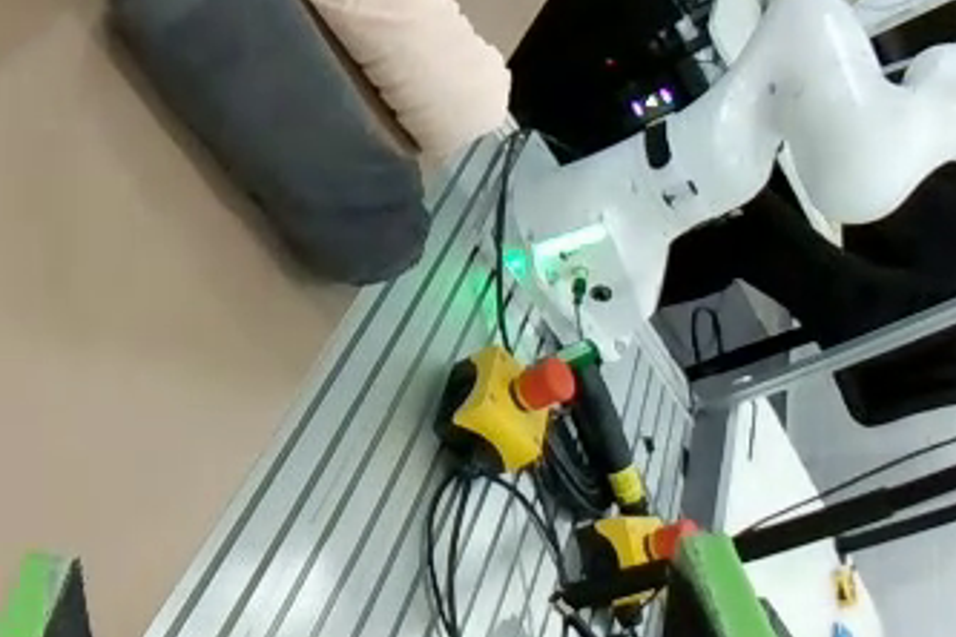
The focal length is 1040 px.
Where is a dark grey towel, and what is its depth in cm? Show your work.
Location: (213, 24)
Opposite edges: (219, 156), (333, 60)
Span in the image = sqrt((333 - 219)**2 + (156 - 60)**2) = 149 px
Real span ~ 7.3 cm
Depth = focal length * real span / span in the image = 1040 * 7.3 / 149 = 51.0 cm
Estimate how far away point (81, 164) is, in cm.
45.8
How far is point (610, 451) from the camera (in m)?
0.953
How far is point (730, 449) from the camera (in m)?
1.186
